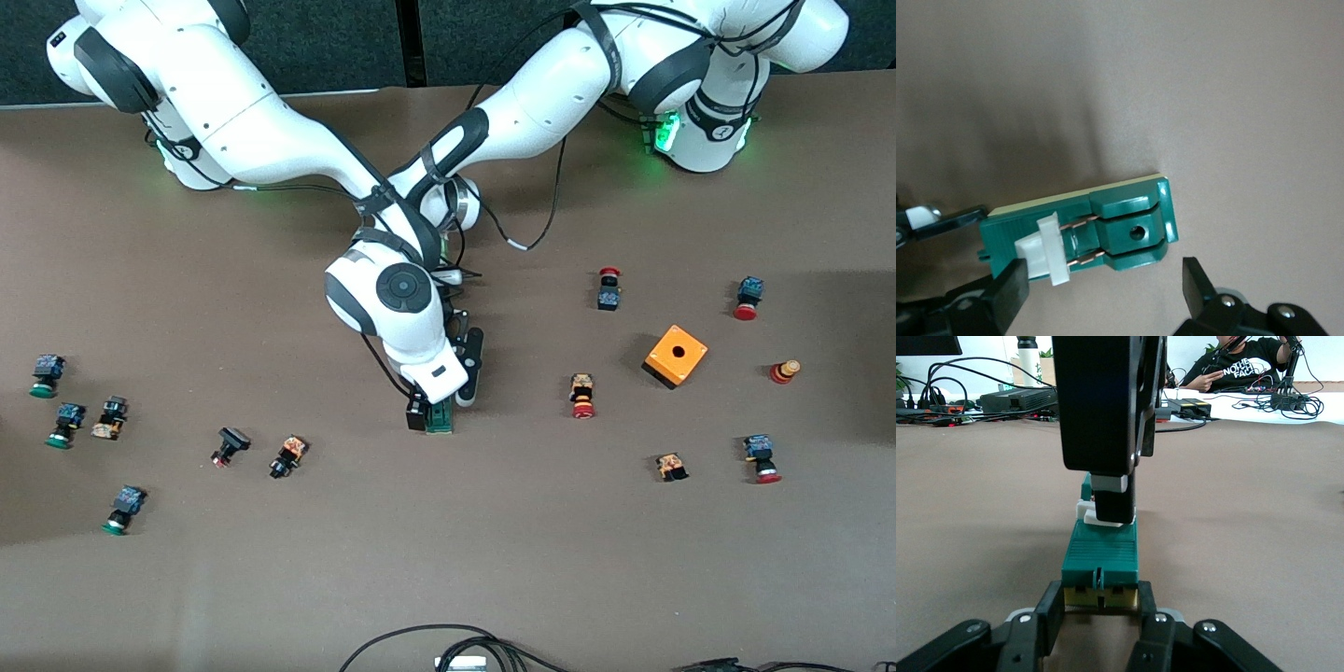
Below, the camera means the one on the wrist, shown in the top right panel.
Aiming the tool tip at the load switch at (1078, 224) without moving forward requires 1 inch to the left and 1 inch up.
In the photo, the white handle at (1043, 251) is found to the left of the gripper.
